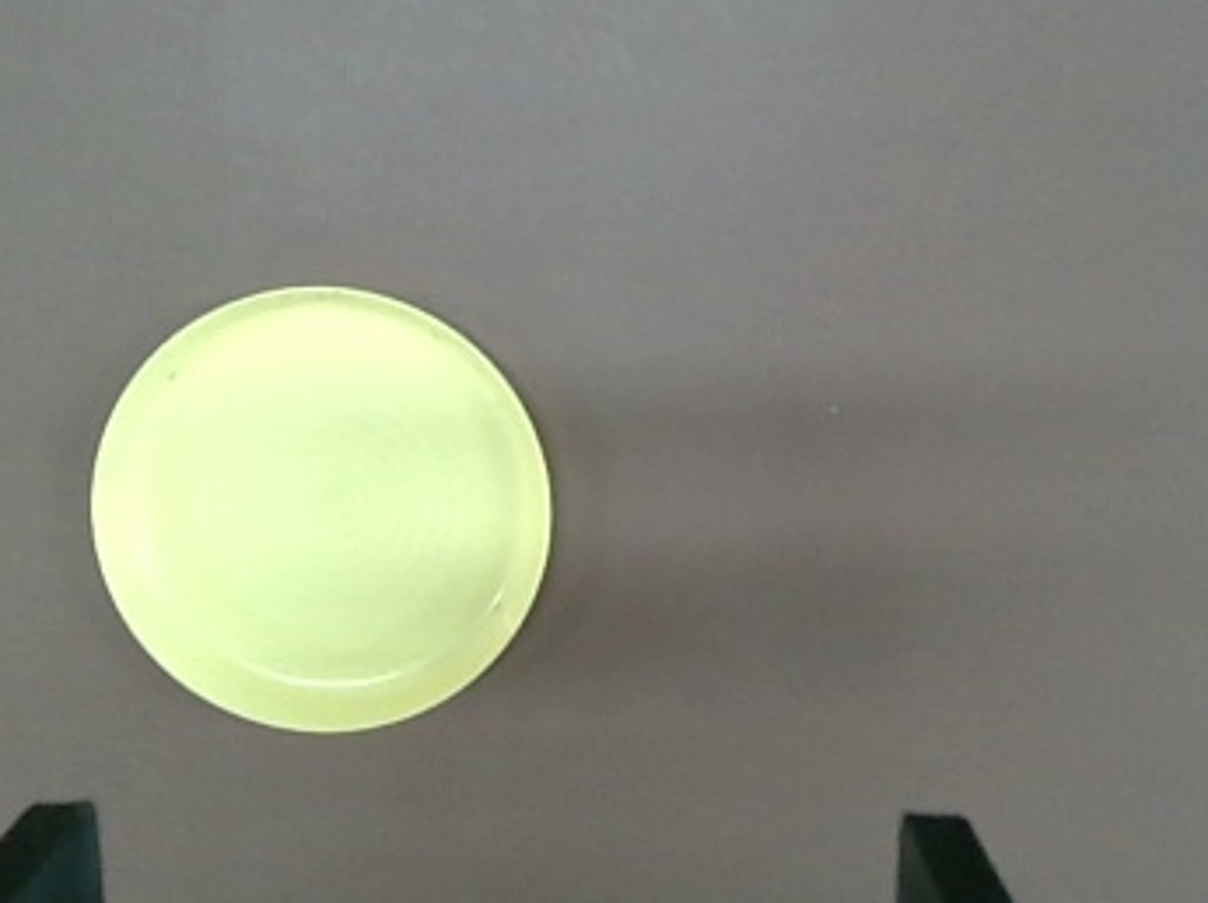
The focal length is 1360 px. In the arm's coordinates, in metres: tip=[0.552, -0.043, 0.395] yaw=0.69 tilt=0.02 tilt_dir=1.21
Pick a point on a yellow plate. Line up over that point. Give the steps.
Yellow plate: pixel (323, 491)
Spot straight below the gripper: (551, 389)
Error right in the picture: about -0.095 m
Error up in the picture: about -0.042 m
Picture right, in the arm's axes = (cos(yaw), sin(yaw)) = (cos(0.69), sin(0.69)) = (0.771, 0.637)
Picture up, in the arm's axes = (-sin(yaw), cos(yaw)) = (-0.637, 0.771)
Move = error right * picture right + error up * picture up = -0.095 * (0.771, 0.637) + (-0.042) * (-0.637, 0.771) = (-0.046, -0.093) m
Goal = tip + move = (0.552, -0.043) + (-0.046, -0.093) = (0.506, -0.136) m
Distance to move = sqrt((-0.046)^2 + (-0.093)^2) = 0.104 m
Lined up before moving (within 0.02 m)? 0.104 >= 0.02, so no
